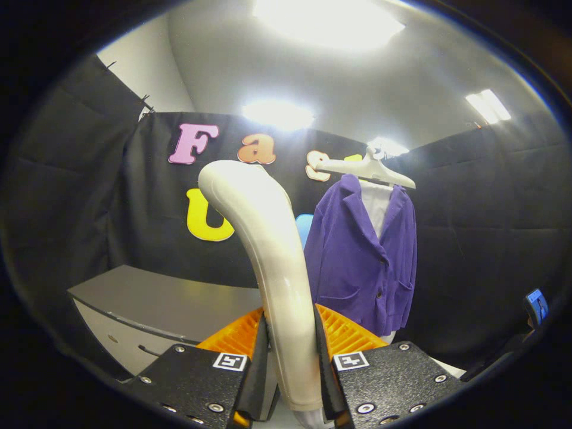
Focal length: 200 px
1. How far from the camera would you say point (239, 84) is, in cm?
Depth: 171.9 cm.
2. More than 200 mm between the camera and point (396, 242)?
yep
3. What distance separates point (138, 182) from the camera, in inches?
Its depth is about 30.4 in.
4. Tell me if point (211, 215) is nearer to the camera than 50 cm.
nope
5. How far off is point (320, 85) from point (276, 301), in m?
2.352 m
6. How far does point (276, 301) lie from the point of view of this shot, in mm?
I'd estimate 106 mm.
